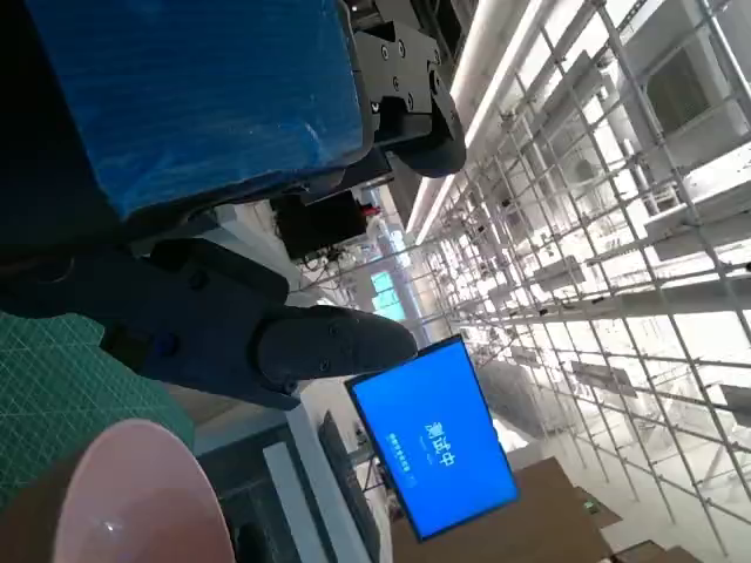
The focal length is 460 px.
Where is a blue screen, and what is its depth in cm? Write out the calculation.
Location: (433, 435)
Edges: (383, 461), (489, 416)
Apparent size = √((489 - 383)² + (461 - 416)²) = 115 px
Physical size ≈ 34.0 cm
Depth = focal length × physical size / apparent size = 460 × 34.0 / 115 = 136.0 cm
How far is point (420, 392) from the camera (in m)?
1.332
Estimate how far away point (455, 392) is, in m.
1.350
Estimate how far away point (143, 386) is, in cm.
51.1
